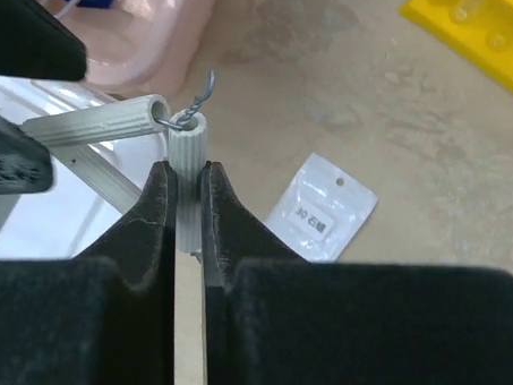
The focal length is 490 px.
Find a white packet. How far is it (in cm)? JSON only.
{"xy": [324, 208], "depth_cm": 36.6}
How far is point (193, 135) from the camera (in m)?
0.13
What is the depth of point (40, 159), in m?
0.13
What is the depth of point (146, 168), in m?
0.39
